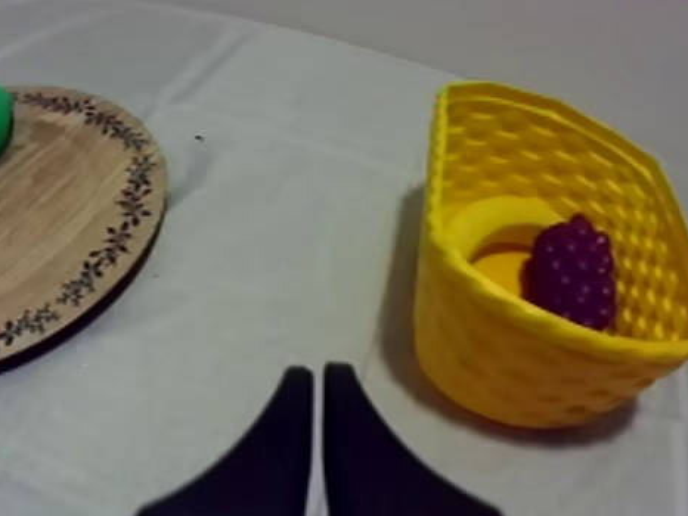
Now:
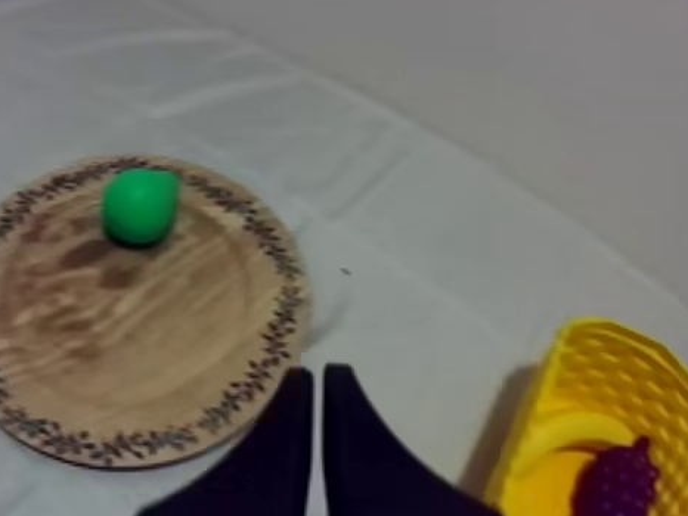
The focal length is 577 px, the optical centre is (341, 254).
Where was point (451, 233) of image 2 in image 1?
[303, 92]
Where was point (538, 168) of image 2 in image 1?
[380, 28]
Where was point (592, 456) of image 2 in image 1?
[528, 251]
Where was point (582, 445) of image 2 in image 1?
[512, 241]
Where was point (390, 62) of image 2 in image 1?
out of view
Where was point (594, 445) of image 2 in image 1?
[524, 239]
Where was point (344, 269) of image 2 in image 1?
[198, 136]
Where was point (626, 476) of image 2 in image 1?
[575, 246]
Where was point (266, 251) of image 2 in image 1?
[110, 134]
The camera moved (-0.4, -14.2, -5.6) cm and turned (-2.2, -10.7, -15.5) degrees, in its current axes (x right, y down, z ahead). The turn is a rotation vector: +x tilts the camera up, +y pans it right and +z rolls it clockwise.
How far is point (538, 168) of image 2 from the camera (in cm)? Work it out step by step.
In image 1: (380, 28)
Lens distortion: too large to triangulate
Depth: about 63.2 cm
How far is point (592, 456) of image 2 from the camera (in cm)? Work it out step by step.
In image 1: (528, 251)
Lens distortion: too large to triangulate
Depth: about 44.5 cm
